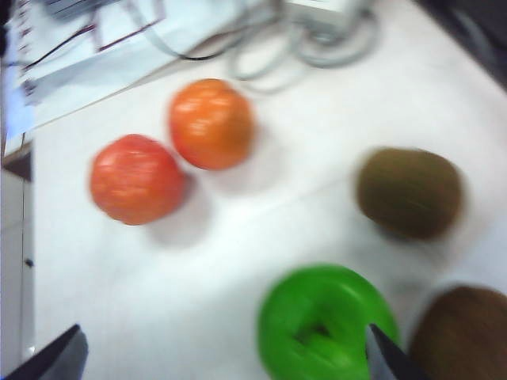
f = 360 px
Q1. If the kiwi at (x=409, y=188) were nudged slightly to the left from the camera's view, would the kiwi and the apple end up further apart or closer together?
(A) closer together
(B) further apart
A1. A

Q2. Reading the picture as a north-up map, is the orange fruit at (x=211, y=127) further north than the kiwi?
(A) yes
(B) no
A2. A

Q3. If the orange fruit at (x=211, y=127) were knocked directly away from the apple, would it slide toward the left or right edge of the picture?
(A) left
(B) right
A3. A

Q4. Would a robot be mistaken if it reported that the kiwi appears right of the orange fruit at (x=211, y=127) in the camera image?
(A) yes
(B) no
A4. B

